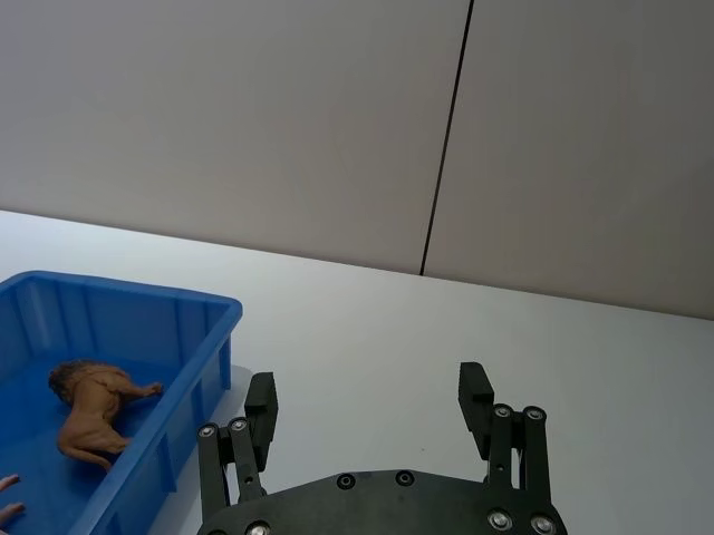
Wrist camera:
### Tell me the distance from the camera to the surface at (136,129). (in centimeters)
56.1 cm

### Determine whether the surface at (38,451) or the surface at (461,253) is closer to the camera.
the surface at (38,451)

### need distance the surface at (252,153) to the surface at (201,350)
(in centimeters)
33.4 cm

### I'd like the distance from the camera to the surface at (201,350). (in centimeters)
28.6 cm

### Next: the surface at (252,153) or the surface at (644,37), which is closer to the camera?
the surface at (644,37)

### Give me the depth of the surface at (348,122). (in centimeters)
52.1 cm

